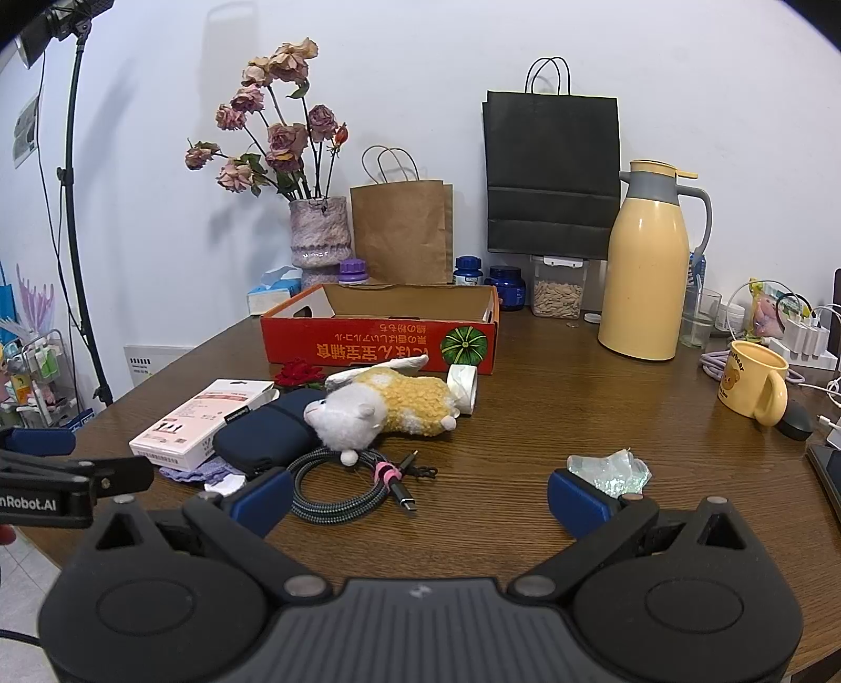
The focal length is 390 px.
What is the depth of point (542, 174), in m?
0.61
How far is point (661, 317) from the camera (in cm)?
50.3
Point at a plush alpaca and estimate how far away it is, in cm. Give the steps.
Position in the image: (381, 399)
Endpoints: (316, 432), (447, 386)
Span in pixels = √((447 − 316)² + (432 − 386)²) = 139 px
True span ≈ 12.3 cm
Distance from the camera = focal length × true span ÷ span in pixels = 390 × 12.3 ÷ 139 = 34.5 cm
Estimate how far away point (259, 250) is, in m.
0.89
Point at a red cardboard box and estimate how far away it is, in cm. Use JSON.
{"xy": [331, 323], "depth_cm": 49.2}
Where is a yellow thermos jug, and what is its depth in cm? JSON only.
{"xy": [649, 242], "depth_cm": 47.1}
